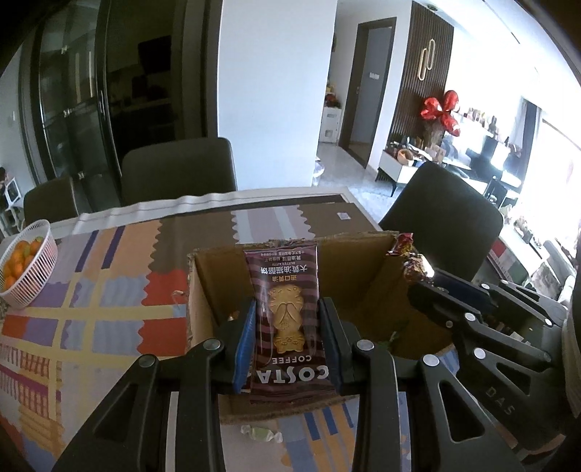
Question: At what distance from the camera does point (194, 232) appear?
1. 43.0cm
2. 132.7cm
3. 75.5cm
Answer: 1. 43.0cm

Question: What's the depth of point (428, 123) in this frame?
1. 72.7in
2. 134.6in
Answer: 1. 72.7in

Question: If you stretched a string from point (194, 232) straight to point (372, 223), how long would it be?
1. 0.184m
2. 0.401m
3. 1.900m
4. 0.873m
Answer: 2. 0.401m

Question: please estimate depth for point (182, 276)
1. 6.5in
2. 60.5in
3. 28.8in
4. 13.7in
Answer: 4. 13.7in

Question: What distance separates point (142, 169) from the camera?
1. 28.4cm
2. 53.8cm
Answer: 2. 53.8cm

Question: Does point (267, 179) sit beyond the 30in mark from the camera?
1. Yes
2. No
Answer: 1. Yes

